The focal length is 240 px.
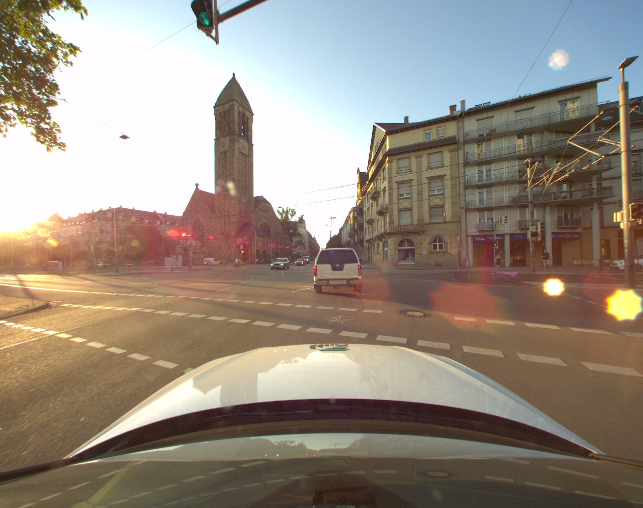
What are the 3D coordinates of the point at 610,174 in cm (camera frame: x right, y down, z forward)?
(3215, -876, 2720)

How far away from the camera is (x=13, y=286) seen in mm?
17327

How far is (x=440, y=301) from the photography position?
24.6 ft

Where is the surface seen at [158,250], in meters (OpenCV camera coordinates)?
(-46.74, -0.65, 67.22)

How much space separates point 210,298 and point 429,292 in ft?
28.1

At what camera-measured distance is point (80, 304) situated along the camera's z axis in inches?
364

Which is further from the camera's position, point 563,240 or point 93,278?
point 563,240

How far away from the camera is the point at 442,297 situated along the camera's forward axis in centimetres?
824

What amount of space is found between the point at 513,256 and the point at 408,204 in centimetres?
1490

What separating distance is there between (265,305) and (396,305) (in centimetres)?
399

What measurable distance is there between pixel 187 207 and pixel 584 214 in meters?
79.2

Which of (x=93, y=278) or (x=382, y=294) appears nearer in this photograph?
(x=382, y=294)

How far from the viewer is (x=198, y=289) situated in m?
12.1

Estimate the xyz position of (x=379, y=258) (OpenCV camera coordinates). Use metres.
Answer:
(8.96, 0.97, 40.51)

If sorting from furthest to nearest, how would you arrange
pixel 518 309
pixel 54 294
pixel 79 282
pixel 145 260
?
pixel 145 260, pixel 79 282, pixel 54 294, pixel 518 309

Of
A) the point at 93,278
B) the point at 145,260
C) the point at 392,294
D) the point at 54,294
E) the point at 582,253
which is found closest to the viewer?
the point at 392,294

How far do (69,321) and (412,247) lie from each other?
31.8 m

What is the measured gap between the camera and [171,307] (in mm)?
7697

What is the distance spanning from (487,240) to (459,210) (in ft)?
15.4

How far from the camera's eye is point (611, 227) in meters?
27.0

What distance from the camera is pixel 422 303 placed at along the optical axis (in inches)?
289

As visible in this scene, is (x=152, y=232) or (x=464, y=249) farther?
(x=152, y=232)

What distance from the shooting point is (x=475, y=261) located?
3247cm
